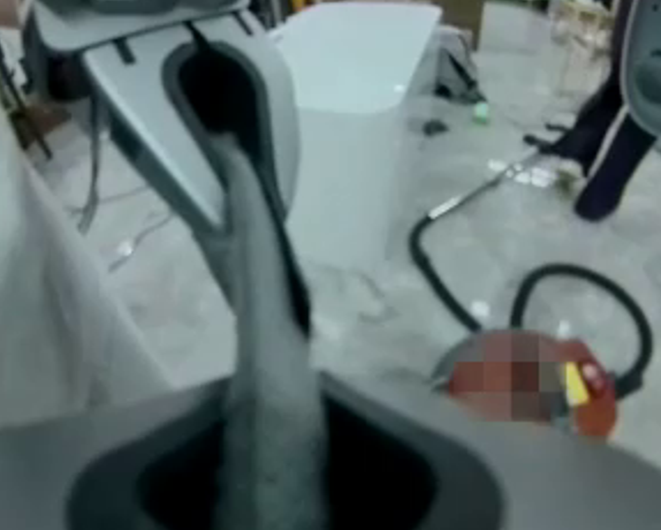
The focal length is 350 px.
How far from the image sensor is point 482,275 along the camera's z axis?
1120 millimetres

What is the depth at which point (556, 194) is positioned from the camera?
53.65 inches

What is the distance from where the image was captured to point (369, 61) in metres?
0.954

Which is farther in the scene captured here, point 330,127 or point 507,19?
point 507,19

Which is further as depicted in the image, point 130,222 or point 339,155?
point 130,222

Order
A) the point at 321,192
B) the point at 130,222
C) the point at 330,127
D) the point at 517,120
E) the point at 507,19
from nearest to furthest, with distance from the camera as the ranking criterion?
1. the point at 330,127
2. the point at 321,192
3. the point at 130,222
4. the point at 517,120
5. the point at 507,19

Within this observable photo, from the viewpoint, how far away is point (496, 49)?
2.743 metres

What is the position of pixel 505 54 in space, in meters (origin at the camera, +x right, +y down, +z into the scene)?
(1.654, -1.847, 2.648)

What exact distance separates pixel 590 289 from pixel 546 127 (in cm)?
118.3

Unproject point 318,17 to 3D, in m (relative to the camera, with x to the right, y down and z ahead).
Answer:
(-0.034, -1.201, 1.423)

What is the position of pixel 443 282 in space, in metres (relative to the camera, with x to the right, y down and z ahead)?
(0.361, 0.060, 1.107)

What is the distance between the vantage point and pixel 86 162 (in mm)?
1687

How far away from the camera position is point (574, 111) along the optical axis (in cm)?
189.8

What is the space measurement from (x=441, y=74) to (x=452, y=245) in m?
1.339

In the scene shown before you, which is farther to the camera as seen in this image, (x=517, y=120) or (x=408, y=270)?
(x=517, y=120)

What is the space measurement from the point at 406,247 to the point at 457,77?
4.509ft

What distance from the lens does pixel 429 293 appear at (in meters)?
1.082

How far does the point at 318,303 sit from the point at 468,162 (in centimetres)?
102.4

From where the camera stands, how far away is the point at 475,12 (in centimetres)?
238.6

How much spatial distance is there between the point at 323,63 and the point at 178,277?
2.847 feet

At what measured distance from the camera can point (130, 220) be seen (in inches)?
51.96

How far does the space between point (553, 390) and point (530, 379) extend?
0.117 ft

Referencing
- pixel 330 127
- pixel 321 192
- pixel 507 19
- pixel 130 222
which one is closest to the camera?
pixel 330 127
